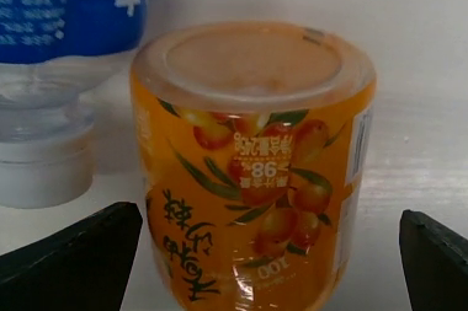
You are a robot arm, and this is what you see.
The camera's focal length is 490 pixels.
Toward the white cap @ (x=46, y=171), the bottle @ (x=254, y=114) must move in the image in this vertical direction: down.
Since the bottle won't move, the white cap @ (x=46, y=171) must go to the right in the image to meet it.
